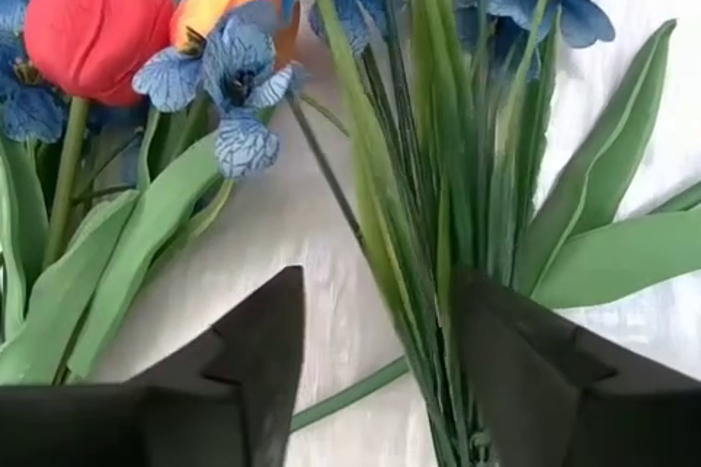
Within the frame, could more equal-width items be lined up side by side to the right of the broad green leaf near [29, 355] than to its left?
yes
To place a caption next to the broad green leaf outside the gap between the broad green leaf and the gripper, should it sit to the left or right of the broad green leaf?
left
